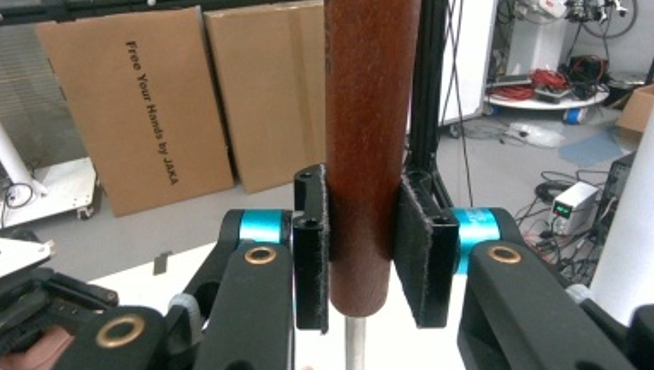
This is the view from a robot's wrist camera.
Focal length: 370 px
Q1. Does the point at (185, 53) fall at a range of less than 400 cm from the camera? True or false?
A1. True.

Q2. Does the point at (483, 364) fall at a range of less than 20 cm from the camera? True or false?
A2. True.

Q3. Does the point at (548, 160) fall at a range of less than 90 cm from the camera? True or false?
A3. False.

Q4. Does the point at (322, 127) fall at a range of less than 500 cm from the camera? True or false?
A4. True.

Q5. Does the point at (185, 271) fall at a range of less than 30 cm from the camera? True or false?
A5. False.

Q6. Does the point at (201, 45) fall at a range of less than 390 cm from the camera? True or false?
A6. True.

